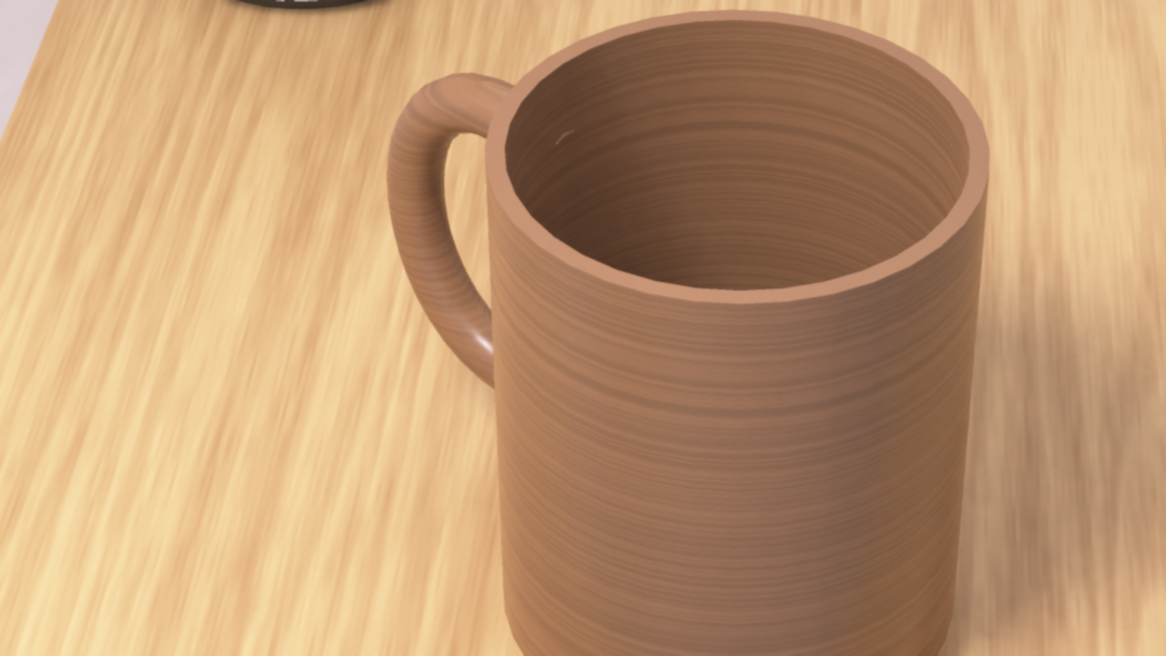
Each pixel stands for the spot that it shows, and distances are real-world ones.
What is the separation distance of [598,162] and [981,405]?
98 mm

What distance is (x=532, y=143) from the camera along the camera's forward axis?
0.492 m

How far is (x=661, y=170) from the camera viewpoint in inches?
20.37

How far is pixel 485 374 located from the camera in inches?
21.25

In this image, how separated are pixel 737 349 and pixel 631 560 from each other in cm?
4.7

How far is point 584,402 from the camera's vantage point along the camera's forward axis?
46.6 cm

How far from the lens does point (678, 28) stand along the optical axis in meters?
0.501

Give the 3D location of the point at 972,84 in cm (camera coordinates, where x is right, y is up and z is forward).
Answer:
(8.0, 5.0, 64.6)

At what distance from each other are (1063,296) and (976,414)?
0.039m

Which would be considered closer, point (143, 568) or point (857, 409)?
point (857, 409)

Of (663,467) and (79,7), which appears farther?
(79,7)

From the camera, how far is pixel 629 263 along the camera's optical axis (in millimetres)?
527

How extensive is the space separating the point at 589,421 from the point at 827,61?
7.6cm

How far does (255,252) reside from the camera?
60.5 centimetres

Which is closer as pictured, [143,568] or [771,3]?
[143,568]

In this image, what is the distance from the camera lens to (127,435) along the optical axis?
56.3 cm

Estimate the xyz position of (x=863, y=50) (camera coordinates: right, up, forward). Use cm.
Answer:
(4.4, 4.4, 49.6)
